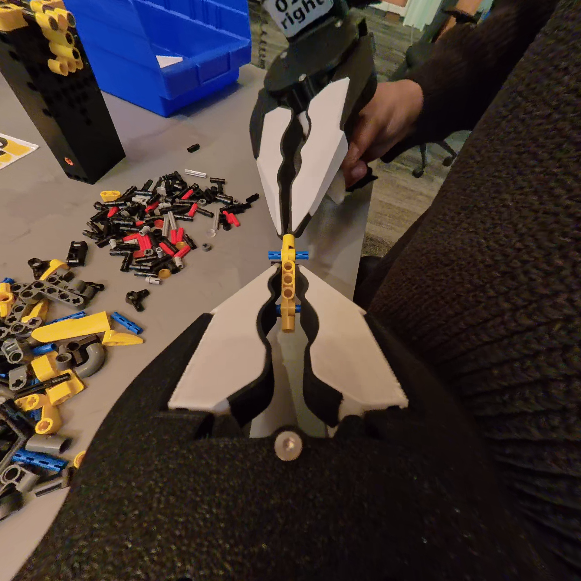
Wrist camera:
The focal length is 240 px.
Is it more than 0.18 metres from the camera to the yellow holed beam at (287,284)? Yes or no?
Answer:
no
Is the black block tower at (59,103) set back farther from the camera than the dark sleeve at (503,283)? Yes or no?
Answer:
yes
How far away does the spot at (103,332) sit from the point where this was shot (m)?
Answer:
0.164 metres
Please tell me the depth of the spot at (500,365) as seen from the camera. (in m)
Answer:
0.091 metres
Tell me how far into the scene the spot at (87,291) sits, measured from the camera. (in m)
Answer:
0.171 metres
